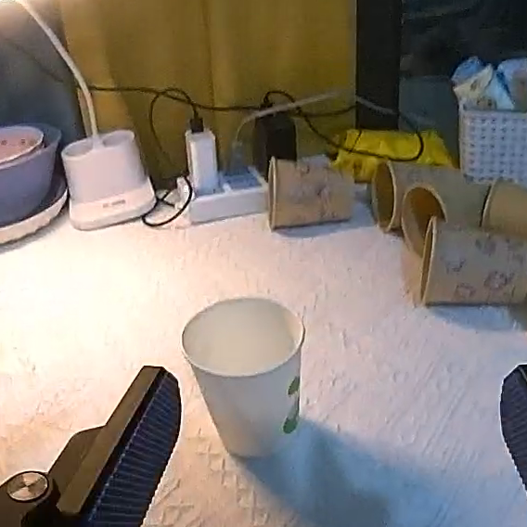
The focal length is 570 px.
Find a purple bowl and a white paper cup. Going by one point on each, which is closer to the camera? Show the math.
Purple bowl: at (0, 194), depth: about 54.1 cm
White paper cup: at (242, 344), depth: about 34.9 cm
Depths: 34.9 < 54.1
Closer: white paper cup
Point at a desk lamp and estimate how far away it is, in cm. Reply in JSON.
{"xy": [108, 181], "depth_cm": 62.6}
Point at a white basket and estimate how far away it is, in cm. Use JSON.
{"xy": [499, 144], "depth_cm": 58.5}
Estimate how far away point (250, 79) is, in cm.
63.1
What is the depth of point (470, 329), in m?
0.444
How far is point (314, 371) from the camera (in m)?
0.405
